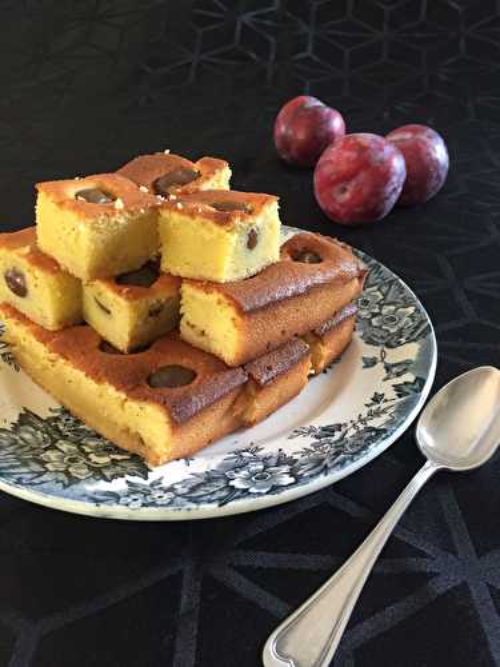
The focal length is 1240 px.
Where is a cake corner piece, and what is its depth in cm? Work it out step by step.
Position in the image: (96, 224)
Edges: (36, 214), (156, 235)
Size in pixels = sqrt((156 - 36)^2 + (235 - 214)^2) = 122 px
Actual size ≈ 5.2 cm
Distance = focal length * actual size / size in pixels = 1240 * 5.2 / 122 = 52.9 cm
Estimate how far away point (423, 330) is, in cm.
56.2
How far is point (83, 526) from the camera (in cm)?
47.6
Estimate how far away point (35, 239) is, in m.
0.550
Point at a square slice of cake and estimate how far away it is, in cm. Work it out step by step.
Position in the image: (272, 300)
Edges: (183, 338), (360, 262)
Size in pixels = sqrt((360 - 183)^2 + (338 - 262)^2) = 193 px
Actual size ≈ 8.2 cm
Distance = focal length * actual size / size in pixels = 1240 * 8.2 / 193 = 52.7 cm
